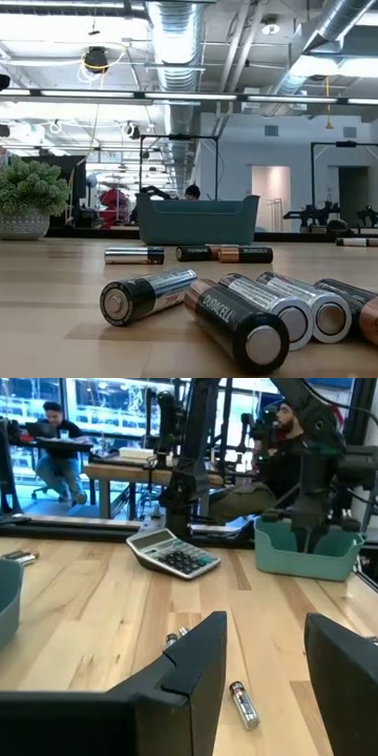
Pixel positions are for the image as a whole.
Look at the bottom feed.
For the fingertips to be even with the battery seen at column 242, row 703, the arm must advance 0.154 m.
